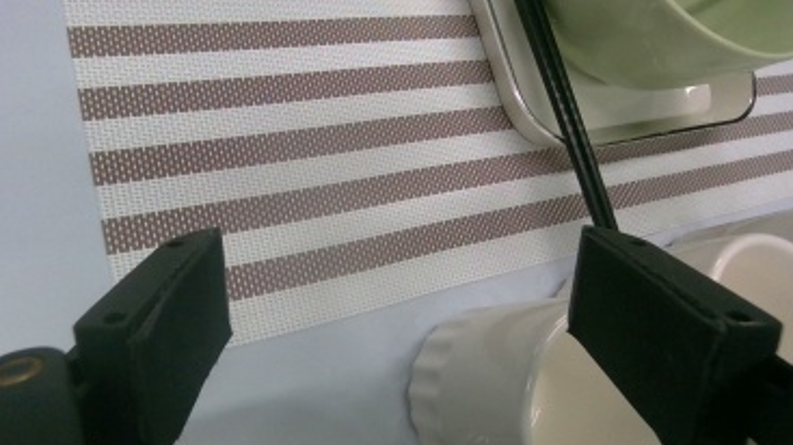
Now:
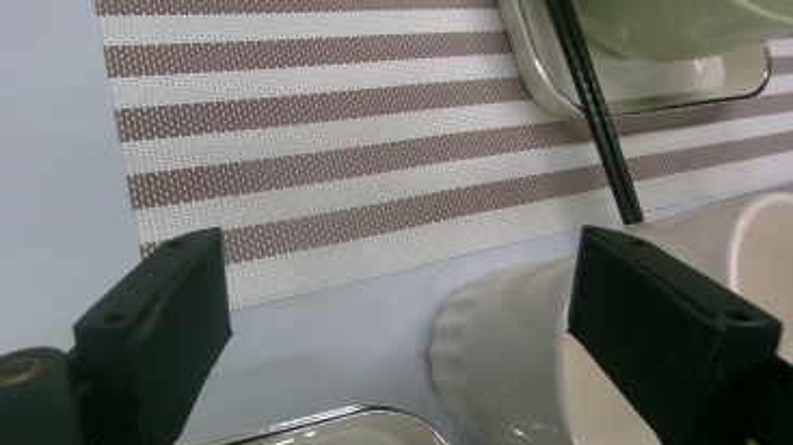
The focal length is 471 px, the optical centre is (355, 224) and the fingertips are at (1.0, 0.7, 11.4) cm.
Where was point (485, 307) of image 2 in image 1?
[461, 350]
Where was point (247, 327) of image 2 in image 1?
[226, 369]
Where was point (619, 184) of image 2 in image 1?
[600, 217]
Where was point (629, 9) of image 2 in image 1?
[609, 40]
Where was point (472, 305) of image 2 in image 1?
[448, 348]
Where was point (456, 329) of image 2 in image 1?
[433, 371]
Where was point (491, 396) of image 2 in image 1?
[465, 444]
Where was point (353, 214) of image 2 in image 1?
[331, 253]
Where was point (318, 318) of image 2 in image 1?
[297, 360]
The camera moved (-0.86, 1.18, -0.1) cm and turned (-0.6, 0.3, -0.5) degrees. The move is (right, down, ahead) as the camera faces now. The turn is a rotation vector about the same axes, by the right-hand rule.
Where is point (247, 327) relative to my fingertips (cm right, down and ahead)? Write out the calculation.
In image 1: (226, 369)
Lens distortion: small
With the camera's turn undone = (226, 369) rotated by (0.6, -0.3, 0.5) degrees = (223, 363)
Disparity in y = 363 - 327 = 36 px
Pixels from centre = 363 - 224 = 139 px
Depth = (focal length × move down - pixels from centre × move ahead) / disparity = (471 × 1.18 - 139 × (-0.1)) / 36 = (555.78 - (-13.9)) / 36 = 569.68 / 36 = 15.8 cm
Right of the camera = (x - centre x) × depth / focal length = (247 - 355) × 15.8 / 471 = -3.6 cm
Down from the camera = (y - centre y) × depth / focal length = (327 - 224) × 15.8 / 471 = 3.5 cm
From the fingertips = (right, down, depth) - fingertips = (-3.6, 3.5, 15.8) - (1.0, 0.7, 11.4) = (-4.6, 2.8, 4.4) cm
Between the fingers? no
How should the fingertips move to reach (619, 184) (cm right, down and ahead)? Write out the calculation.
In image 1: (600, 217)
Lens distortion: small
With the camera's turn undone = (600, 217) rotated by (0.6, -0.3, 0.5) degrees = (597, 214)
Disparity in y = 214 - 184 = 30 px
Pixels from centre = 214 - 224 = -10 px
Depth = (focal length × move down - pixels from centre × move ahead) / disparity = (471 × 1.18 - (-10) × (-0.1)) / 30 = (555.78 - 1) / 30 = 554.78 / 30 = 18.5 cm
Right of the camera = (x - centre x) × depth / focal length = (619 - 355) × 18.5 / 471 = 10.4 cm
Down from the camera = (y - centre y) × depth / focal length = (184 - 224) × 18.5 / 471 = -1.6 cm
From the fingertips = (right, down, depth) - fingertips = (10.4, -1.6, 18.5) - (1.0, 0.7, 11.4) = (9.4, -2.3, 7.1) cm
Between the fingers? no
